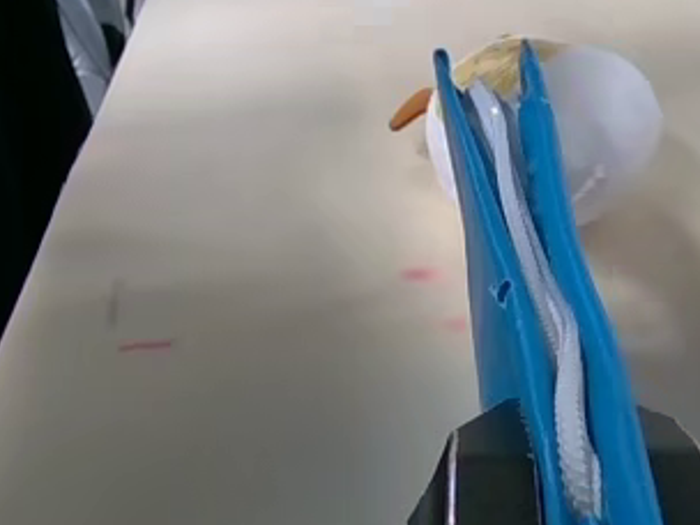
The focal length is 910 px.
Is the surface at x=270, y=332 or is the blue pack at x=533, y=330 the farther one from the camera?
The surface at x=270, y=332 is further.
How far is the surface at x=3, y=411 from where the picture was taken (cm)?
24.0 cm or so.
Quick one: depth of the surface at x=625, y=440 (cm)?
Roughly 7.1 cm from the viewpoint.
Quick check: how far is the blue pack at x=533, y=330 from the surface at x=625, y=440 (cm)?
Close to 2.0 cm.
I'd like to know the distance between the surface at x=270, y=332 and the surface at x=457, y=463. Measure in cm.
Estimated: 17.6 cm.
Going by depth from the camera, is the surface at x=698, y=459 the nearer one relative to the surface at x=369, y=272?
yep
depth from camera for the surface at x=457, y=463
Measure in cm.
Depth: 7.6 cm.
